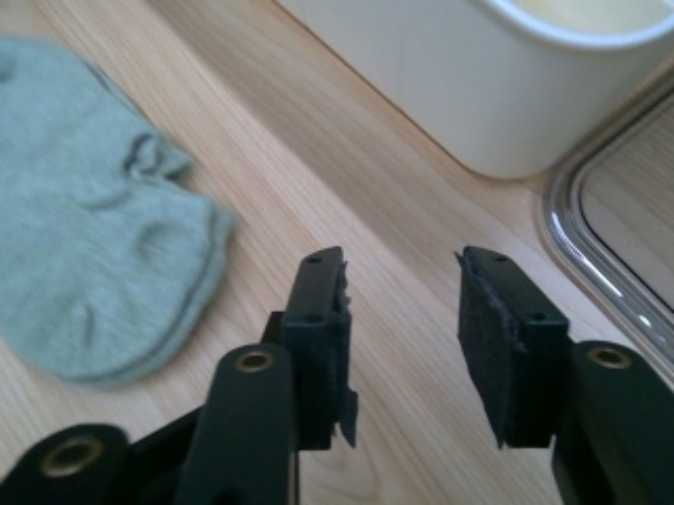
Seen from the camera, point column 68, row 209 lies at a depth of seventeen centimetres.
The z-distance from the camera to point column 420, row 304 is sixteen centimetres.
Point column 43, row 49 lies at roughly twenty centimetres from the camera.
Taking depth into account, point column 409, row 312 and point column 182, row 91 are thirteen centimetres apart.
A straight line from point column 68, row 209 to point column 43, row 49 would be eight centimetres long.
